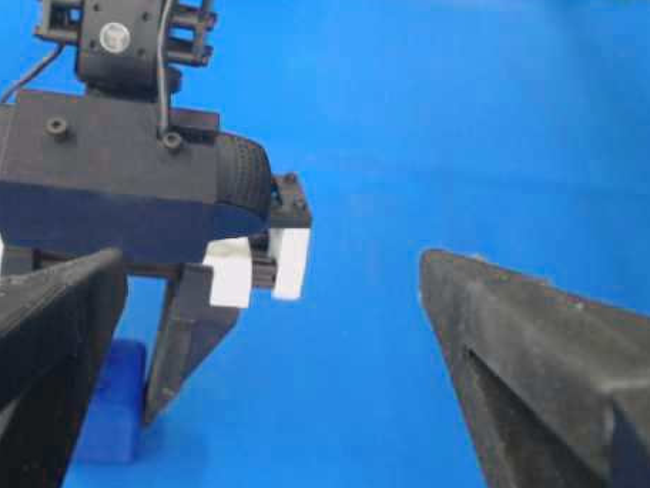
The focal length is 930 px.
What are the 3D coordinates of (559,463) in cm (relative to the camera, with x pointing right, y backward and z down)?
(3.0, -11.9, 2.8)

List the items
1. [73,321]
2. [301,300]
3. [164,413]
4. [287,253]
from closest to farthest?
[73,321] < [287,253] < [164,413] < [301,300]

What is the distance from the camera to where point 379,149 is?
0.581 meters

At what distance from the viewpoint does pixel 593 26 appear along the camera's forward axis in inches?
28.29

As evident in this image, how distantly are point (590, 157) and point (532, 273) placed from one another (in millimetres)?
122

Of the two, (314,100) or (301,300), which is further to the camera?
(314,100)

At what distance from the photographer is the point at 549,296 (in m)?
0.126

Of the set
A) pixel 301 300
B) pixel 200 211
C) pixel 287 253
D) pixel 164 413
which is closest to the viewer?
pixel 200 211

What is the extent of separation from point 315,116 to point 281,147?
40mm

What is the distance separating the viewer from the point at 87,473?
1.300 feet

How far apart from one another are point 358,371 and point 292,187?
0.495 feet

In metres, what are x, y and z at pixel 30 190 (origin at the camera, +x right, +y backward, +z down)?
(-0.084, -0.263, -0.015)

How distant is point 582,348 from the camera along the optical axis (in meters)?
0.104

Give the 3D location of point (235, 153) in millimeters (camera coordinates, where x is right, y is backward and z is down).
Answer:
(-28, -289, -28)

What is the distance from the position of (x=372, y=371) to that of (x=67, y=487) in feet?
0.514

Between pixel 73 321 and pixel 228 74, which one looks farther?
pixel 228 74

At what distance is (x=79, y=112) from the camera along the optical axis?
0.901ft

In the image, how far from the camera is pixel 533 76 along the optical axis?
663 millimetres

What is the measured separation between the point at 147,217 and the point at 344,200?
0.915ft

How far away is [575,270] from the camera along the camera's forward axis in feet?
1.787

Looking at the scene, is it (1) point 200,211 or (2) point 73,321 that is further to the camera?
(1) point 200,211

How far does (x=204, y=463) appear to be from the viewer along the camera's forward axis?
0.411 metres

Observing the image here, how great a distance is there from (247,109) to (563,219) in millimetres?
206
